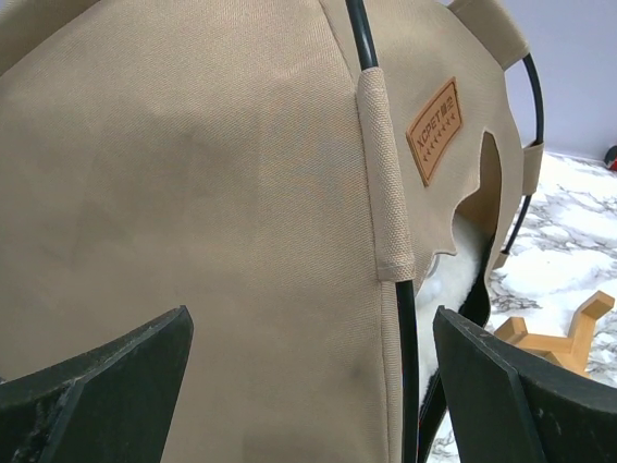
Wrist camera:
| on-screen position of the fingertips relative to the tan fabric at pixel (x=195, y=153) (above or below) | below |
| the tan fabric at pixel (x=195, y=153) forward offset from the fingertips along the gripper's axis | 7 centimeters |
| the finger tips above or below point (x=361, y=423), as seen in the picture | above |
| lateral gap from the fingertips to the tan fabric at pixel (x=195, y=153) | 5 centimeters left |
